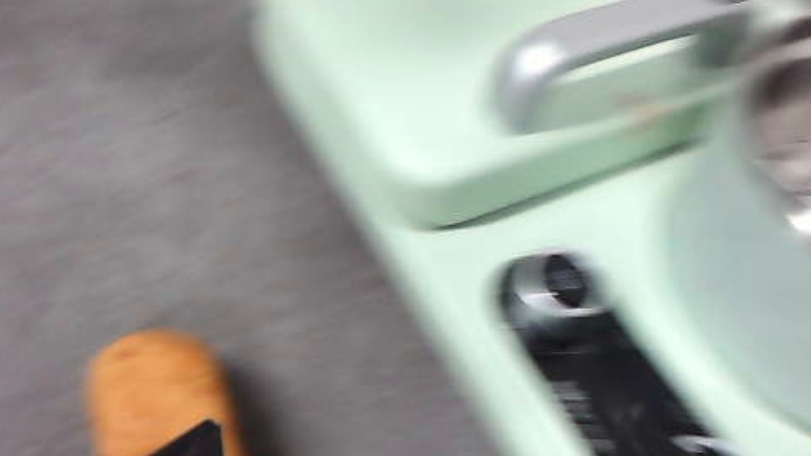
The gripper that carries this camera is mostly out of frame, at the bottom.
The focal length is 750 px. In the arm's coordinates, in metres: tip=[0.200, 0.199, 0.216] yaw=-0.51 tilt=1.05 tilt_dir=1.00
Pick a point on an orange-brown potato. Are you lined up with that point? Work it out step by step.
Orange-brown potato: pixel (156, 381)
Going straight down, the gripper lands: below the picture
Gap right in the picture ≈ -0.081 m
Gap up in the picture ≈ 0.086 m
Picture right, in the arm's axes = (cos(yaw), sin(yaw)) = (cos(-0.51), sin(-0.51)) = (0.873, -0.488)
Picture up, in the arm's axes = (-sin(yaw), cos(yaw)) = (0.488, 0.873)
Move = gap right × picture right + gap up × picture up = -0.081 × (0.873, -0.488) + 0.086 × (0.488, 0.873) = (-0.029, 0.115) m
Target = tip + move = (0.200, 0.199) + (-0.029, 0.115) = (0.171, 0.314) m
Distance to move = √((-0.029)² + 0.115²) = 0.119 m
Lined up (within 0.02 m)? 0.119 ≥ 0.02, so no
